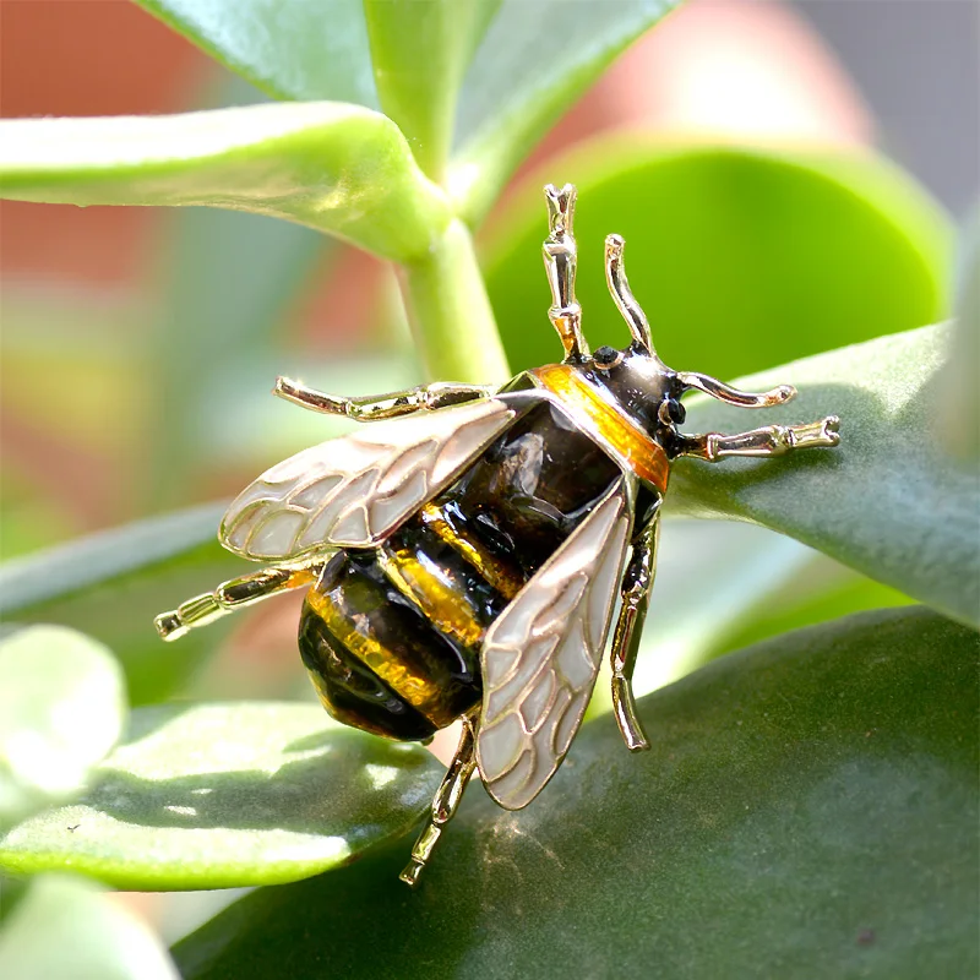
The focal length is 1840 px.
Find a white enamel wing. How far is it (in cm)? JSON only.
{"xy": [550, 654], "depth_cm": 9.0}
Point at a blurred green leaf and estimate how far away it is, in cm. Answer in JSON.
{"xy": [727, 255], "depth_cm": 13.3}
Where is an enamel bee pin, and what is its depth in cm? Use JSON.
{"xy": [484, 543], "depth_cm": 9.5}
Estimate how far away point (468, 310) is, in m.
0.102
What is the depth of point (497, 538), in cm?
9.5
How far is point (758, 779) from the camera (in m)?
0.085
